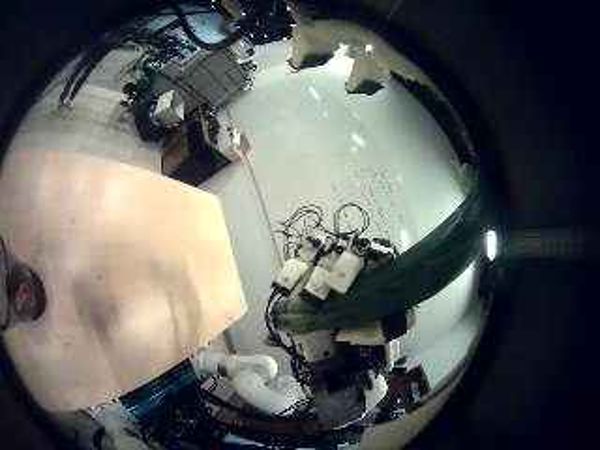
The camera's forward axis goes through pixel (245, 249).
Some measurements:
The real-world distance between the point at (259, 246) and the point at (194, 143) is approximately 49 in.
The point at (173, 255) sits 20 in from the camera.
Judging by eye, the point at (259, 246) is 52 in from the camera.
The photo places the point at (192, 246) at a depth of 24 in.
